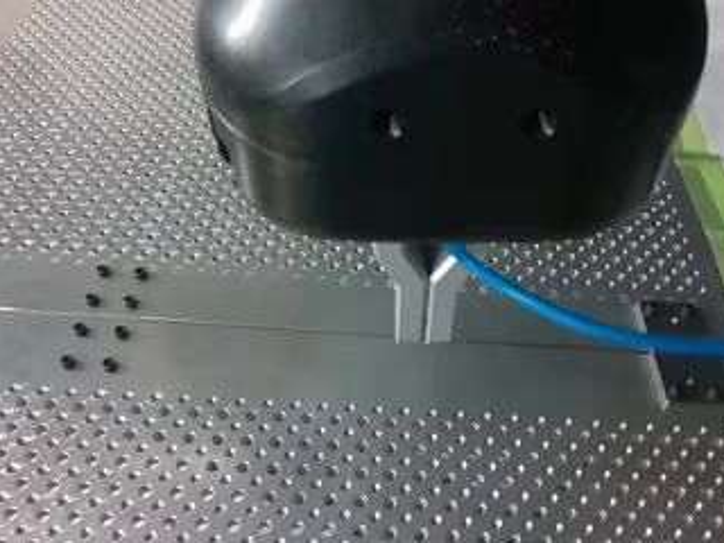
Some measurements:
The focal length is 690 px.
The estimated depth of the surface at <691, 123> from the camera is 76.0 cm.
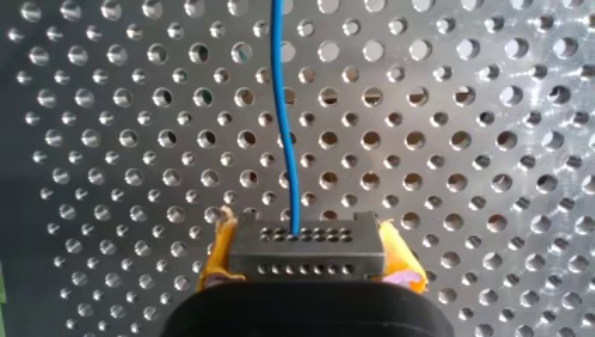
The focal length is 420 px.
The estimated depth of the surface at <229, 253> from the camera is 11.7 cm.
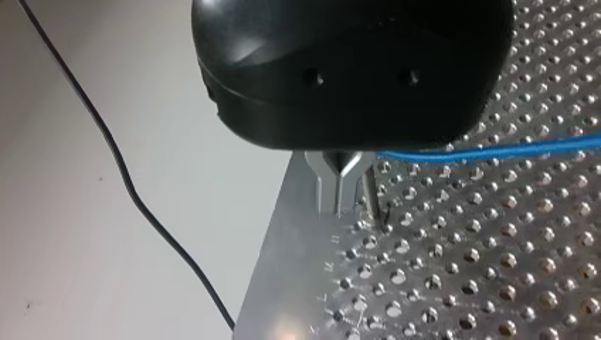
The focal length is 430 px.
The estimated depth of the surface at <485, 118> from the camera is 30.9 cm.
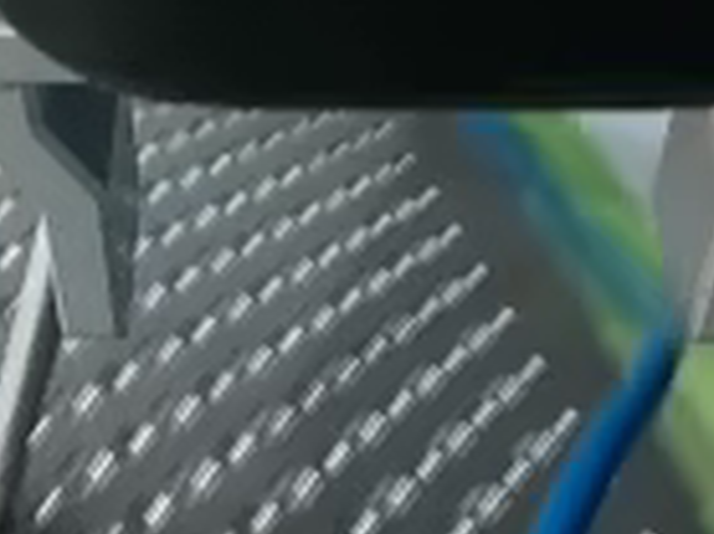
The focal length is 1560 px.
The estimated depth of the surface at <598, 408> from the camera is 35.5 cm.
